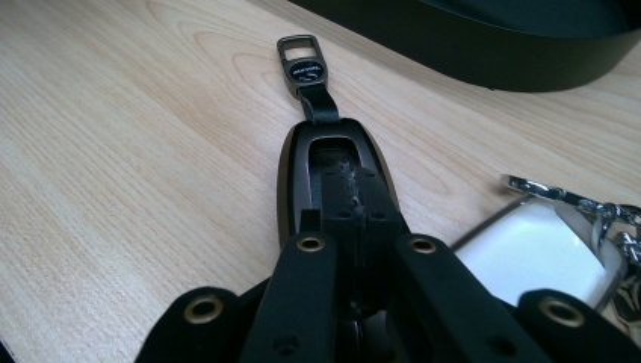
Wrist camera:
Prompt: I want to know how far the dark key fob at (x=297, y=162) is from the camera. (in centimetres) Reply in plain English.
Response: The estimated depth of the dark key fob at (x=297, y=162) from the camera is 10.0cm.

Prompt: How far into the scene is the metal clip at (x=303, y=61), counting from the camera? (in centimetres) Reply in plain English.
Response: The z-distance from the camera to the metal clip at (x=303, y=61) is 15.6cm.

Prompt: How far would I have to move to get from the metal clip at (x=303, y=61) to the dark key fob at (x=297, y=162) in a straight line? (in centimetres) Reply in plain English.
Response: The distance separating the metal clip at (x=303, y=61) and the dark key fob at (x=297, y=162) is roughly 7.6cm.

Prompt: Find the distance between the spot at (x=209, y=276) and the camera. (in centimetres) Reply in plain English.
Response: The spot at (x=209, y=276) is at a depth of 11.0cm.

